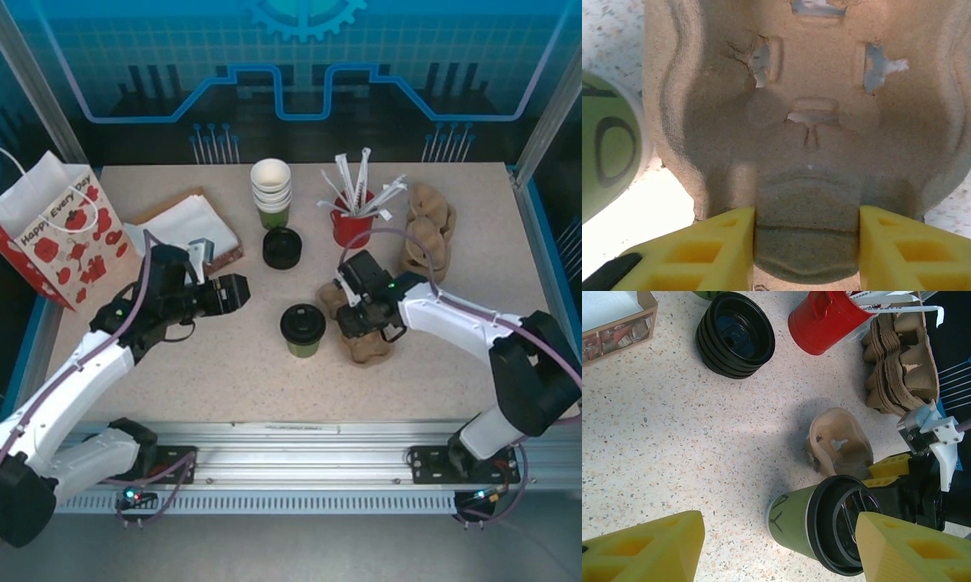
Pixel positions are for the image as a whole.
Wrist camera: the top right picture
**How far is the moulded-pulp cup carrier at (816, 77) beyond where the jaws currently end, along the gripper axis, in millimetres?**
Close to 53 millimetres.

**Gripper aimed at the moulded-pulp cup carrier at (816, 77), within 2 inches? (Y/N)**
Y

